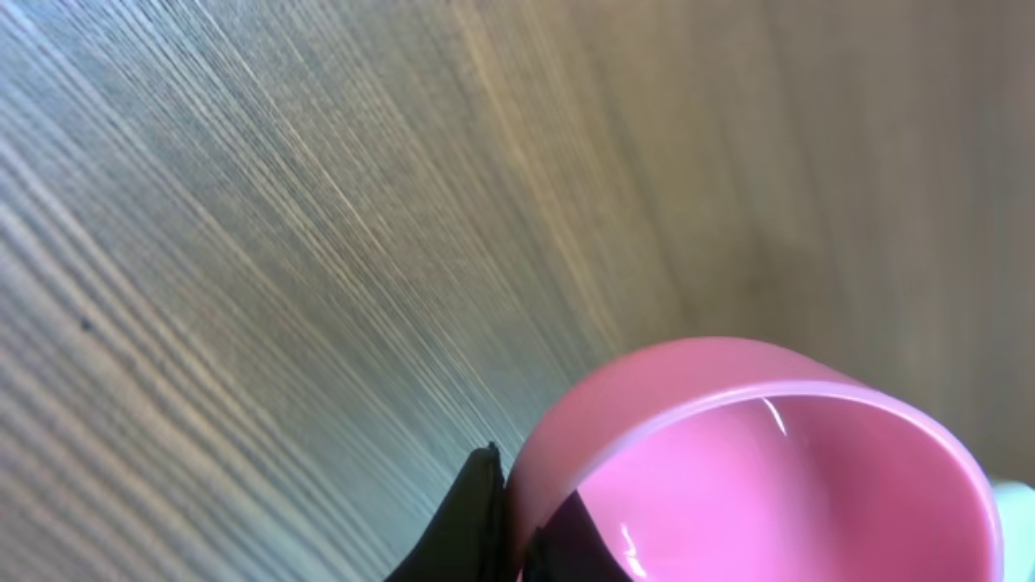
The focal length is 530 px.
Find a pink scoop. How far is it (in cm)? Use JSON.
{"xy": [760, 474], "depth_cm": 9.9}
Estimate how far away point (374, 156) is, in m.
0.174
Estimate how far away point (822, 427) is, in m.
0.092
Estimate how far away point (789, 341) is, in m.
0.301
